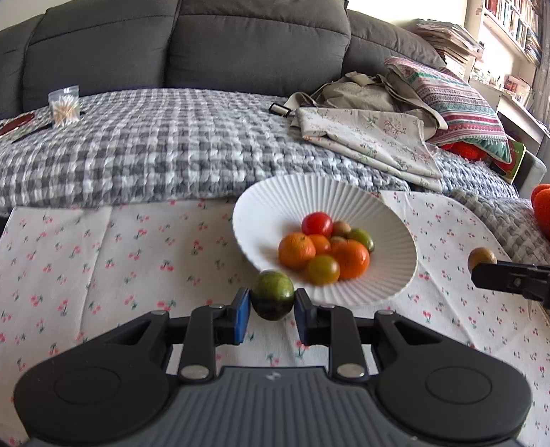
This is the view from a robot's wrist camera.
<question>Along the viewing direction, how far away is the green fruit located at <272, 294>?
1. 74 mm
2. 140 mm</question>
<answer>2</answer>
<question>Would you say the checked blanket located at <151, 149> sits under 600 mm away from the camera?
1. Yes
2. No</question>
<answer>1</answer>
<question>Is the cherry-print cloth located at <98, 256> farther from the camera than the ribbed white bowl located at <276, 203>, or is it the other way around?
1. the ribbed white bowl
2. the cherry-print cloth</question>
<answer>1</answer>
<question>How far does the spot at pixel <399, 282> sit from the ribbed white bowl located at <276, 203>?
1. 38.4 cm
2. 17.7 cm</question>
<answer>2</answer>
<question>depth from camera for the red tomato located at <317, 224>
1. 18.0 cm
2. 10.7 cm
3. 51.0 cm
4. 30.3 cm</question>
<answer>4</answer>
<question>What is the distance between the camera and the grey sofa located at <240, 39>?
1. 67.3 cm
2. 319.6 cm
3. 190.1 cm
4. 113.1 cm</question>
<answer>1</answer>
